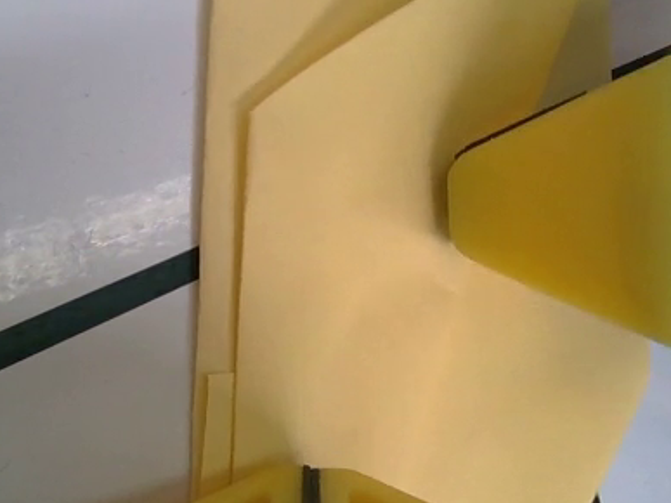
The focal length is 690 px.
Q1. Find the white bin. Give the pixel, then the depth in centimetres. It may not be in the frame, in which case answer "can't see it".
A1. can't see it

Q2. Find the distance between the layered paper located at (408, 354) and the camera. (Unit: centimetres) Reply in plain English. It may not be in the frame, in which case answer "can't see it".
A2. I'd estimate 10.7 centimetres.

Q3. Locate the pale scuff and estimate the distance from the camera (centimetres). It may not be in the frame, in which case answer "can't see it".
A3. (78, 241), 7.9 centimetres

